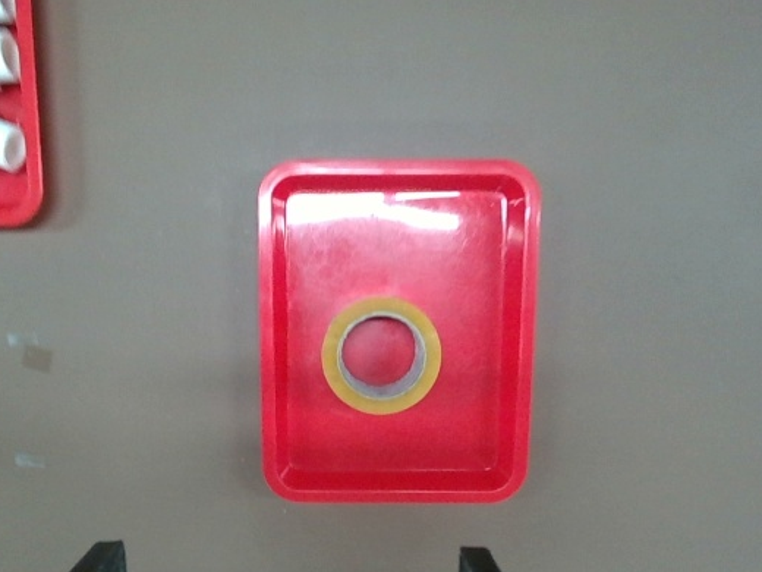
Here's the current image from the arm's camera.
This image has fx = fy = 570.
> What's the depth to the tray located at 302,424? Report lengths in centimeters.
Around 58.9 centimeters
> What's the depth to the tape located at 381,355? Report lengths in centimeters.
Around 57.9 centimeters
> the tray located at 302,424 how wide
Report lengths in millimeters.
Around 264 millimeters
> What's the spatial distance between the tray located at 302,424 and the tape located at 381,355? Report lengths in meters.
Around 0.109 meters
